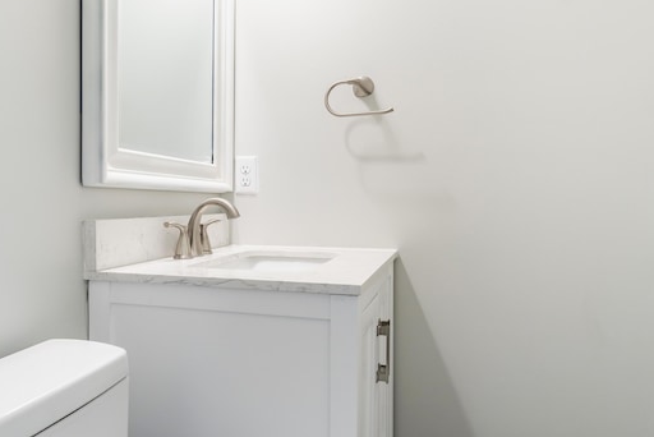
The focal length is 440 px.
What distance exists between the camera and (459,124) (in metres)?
1.34

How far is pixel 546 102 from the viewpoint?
128 centimetres

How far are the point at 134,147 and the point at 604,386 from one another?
1.41 metres

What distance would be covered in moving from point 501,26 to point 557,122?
1.07 ft

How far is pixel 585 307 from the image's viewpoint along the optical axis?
4.23ft

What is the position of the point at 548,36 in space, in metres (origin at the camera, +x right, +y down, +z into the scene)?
(0.64, -0.53, 1.28)

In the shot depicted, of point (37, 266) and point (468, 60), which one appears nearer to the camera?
point (37, 266)

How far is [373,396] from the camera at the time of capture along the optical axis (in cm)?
99

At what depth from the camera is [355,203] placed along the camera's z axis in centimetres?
141

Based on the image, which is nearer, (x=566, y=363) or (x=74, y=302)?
(x=74, y=302)

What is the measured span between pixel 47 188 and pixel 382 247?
94 centimetres

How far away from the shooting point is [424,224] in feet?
4.49

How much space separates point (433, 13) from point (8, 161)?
47.4 inches

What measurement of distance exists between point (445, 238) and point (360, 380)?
0.66 m

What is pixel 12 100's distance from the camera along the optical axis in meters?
0.71

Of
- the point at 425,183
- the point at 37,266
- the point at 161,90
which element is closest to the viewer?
the point at 37,266

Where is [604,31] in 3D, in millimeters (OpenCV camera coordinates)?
(772, -523, 1244)

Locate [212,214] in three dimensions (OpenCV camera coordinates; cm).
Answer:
(-38, -1, 142)

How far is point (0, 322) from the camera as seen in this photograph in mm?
710

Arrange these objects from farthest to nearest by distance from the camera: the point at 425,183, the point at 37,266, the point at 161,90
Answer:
the point at 425,183
the point at 161,90
the point at 37,266

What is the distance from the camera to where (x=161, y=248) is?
1108 mm

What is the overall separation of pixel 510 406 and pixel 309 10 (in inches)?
54.1

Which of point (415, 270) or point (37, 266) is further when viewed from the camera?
point (415, 270)
